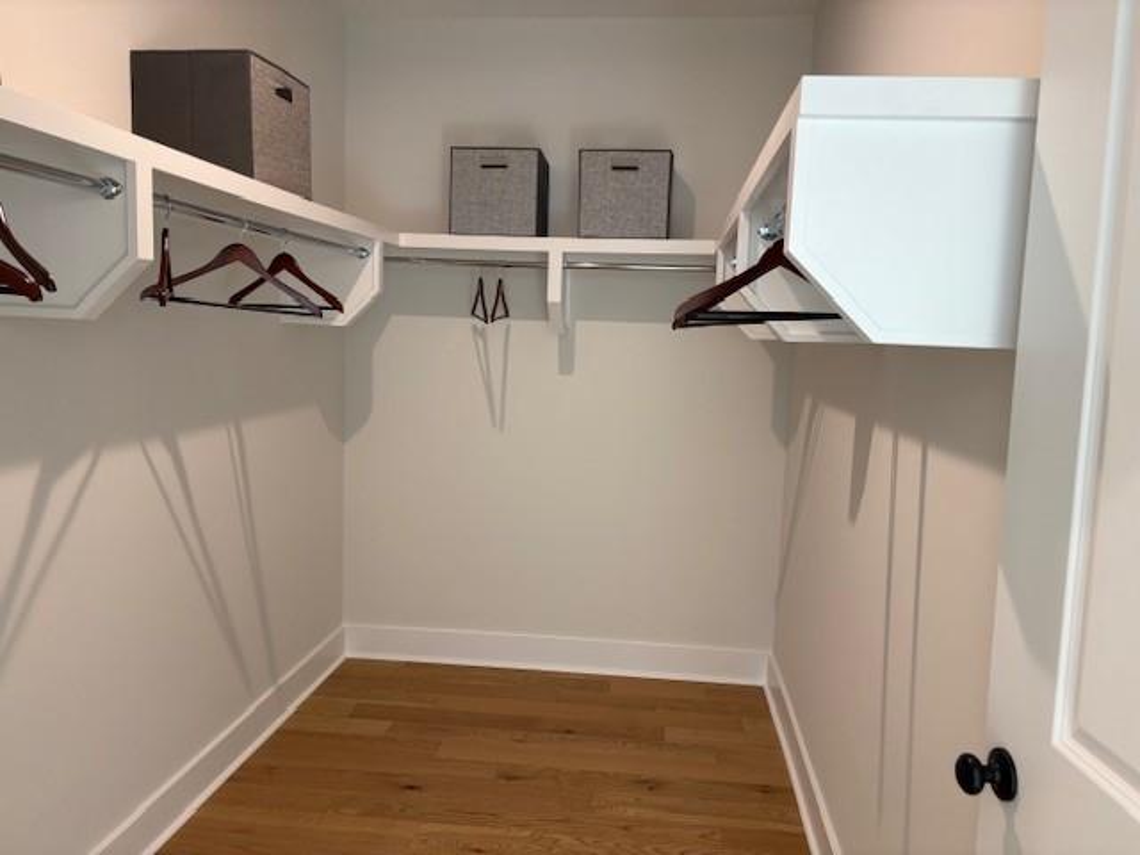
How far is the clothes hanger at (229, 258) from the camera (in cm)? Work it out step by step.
Edge pixels: (157, 273), (321, 307)
Actual span ≈ 34.8 cm
Apparent span = √((321 - 157)² + (307 - 273)²) = 167 px
Focal length ≈ 860 px
Distance = focal length · actual span / apparent span = 860 · 34.8 / 167 = 179.2 cm
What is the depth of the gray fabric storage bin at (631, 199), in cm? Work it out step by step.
Edge pixels: (576, 194), (672, 194)
Actual span ≈ 30.5 cm
Apparent span = 672 - 576 = 96 px
Distance = focal length · actual span / apparent span = 860 · 30.5 / 96 = 273.2 cm
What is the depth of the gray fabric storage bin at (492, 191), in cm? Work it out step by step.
Edge pixels: (448, 191), (548, 191)
Actual span ≈ 32.7 cm
Apparent span = 548 - 448 = 100 px
Distance = focal length · actual span / apparent span = 860 · 32.7 / 100 = 281.2 cm
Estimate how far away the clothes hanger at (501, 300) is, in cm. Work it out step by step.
Edge pixels: (500, 277), (500, 321)
Actual span ≈ 15.7 cm
Apparent span = 321 - 277 = 44 px
Distance = focal length · actual span / apparent span = 860 · 15.7 / 44 = 306.9 cm
